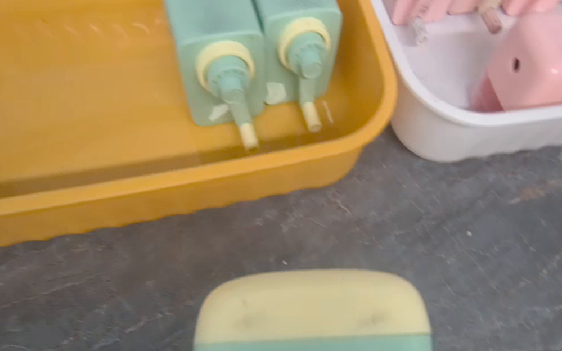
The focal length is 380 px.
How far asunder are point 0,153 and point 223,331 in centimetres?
28.5

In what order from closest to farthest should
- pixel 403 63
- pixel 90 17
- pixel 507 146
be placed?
1. pixel 403 63
2. pixel 507 146
3. pixel 90 17

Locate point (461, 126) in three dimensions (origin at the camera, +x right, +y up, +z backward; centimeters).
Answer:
(11.3, 2.8, -23.1)

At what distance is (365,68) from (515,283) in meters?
0.17

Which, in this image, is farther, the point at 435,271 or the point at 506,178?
the point at 506,178

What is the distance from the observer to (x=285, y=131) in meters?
0.30

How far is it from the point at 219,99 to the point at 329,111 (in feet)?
0.30

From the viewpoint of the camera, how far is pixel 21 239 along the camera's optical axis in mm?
244

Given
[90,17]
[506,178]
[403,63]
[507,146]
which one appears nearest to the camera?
[403,63]

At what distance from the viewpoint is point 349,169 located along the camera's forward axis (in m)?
0.26

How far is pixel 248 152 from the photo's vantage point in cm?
29.2

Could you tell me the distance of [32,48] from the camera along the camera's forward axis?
33.6 centimetres

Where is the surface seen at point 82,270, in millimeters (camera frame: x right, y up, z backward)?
(-127, -59, -253)

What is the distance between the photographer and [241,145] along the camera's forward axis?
0.29 m

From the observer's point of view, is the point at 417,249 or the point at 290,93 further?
the point at 290,93

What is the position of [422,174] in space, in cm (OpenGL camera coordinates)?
(11.1, 0.0, -28.7)

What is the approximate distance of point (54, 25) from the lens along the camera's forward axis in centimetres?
34.7

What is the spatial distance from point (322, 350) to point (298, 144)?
0.742 feet

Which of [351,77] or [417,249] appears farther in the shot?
[351,77]

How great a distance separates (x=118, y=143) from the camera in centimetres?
29.5

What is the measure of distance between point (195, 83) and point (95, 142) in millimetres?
96

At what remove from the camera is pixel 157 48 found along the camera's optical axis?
338mm

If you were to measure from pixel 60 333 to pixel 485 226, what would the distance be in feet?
0.96
